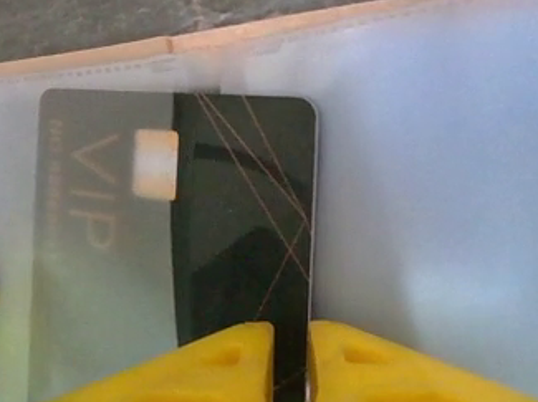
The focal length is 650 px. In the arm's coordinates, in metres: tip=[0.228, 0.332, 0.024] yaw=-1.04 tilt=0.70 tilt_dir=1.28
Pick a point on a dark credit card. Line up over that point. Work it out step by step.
Dark credit card: at (235, 199)
Going straight down, the gripper lands at: (301, 349)
Offset right in the image ≈ -0.011 m
Offset up in the image ≈ 0.021 m
Image right, in the arm's axes = (cos(yaw), sin(yaw)) = (cos(-1.04), sin(-1.04)) = (0.506, -0.862)
Image up, in the arm's axes = (-sin(yaw), cos(yaw)) = (0.862, 0.506)
Move = offset right × image right + offset up × image up = -0.011 × (0.506, -0.862) + 0.021 × (0.862, 0.506) = (0.013, 0.020) m
Goal = tip + move = (0.228, 0.332) + (0.013, 0.020) = (0.241, 0.352) m
Distance to move = √(0.013² + 0.020²) = 0.024 m
Lined up already (within 0.02 m)? 0.024 ≥ 0.02, so no
